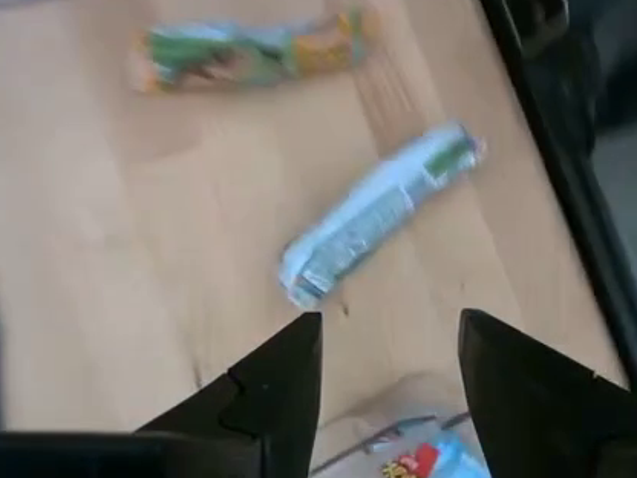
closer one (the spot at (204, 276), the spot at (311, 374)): The spot at (311, 374)
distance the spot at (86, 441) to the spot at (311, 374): 5.5 cm
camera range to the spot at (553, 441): 6.4 cm
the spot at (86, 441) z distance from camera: 3.5 cm
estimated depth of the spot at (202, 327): 27.3 cm
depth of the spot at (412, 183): 27.1 cm
